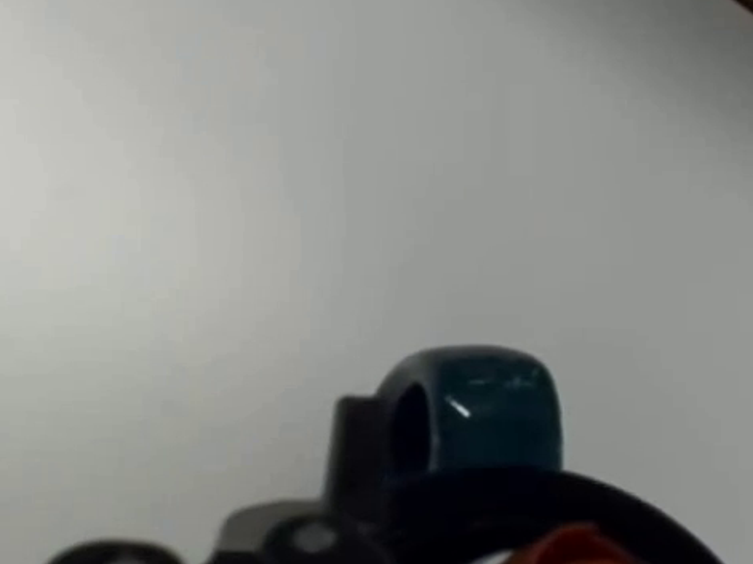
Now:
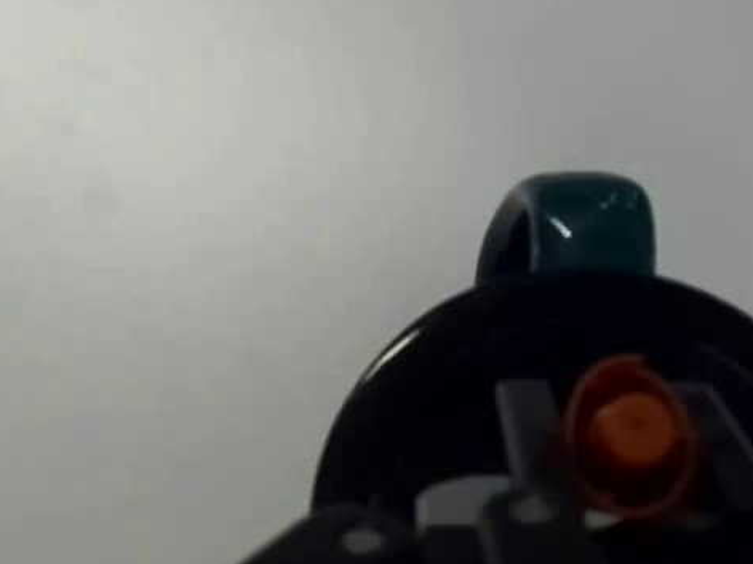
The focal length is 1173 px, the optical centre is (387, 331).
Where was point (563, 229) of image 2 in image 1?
[462, 410]
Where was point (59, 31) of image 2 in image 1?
out of view
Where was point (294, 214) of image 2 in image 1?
[161, 370]
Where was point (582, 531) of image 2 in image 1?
on the gripper
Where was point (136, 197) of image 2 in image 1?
out of view
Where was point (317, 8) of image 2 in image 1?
[186, 146]
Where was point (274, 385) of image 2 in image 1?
hidden
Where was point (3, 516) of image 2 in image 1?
out of view
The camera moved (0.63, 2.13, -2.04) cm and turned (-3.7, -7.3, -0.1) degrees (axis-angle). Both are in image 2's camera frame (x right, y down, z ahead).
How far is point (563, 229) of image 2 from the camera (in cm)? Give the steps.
Match in image 1: (462, 410)
Lens distortion: small
With the camera's turn undone = (462, 410) rotated by (3.7, 7.3, 0.1) degrees = (614, 335)
Disparity in y = 335 - 229 = 106 px
Pixels from centre = 335 - 331 = 4 px
Depth = (focal length * move down - pixels from centre * move ahead) / disparity = (1173 * 2.13 - 4 * (-2.04)) / 106 = (2498.49 - (-8.16)) / 106 = 2506.65 / 106 = 23.6 cm
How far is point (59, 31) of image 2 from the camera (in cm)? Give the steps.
Match in image 1: out of view, so can't triangulate
Estimated depth ~ 31.1 cm
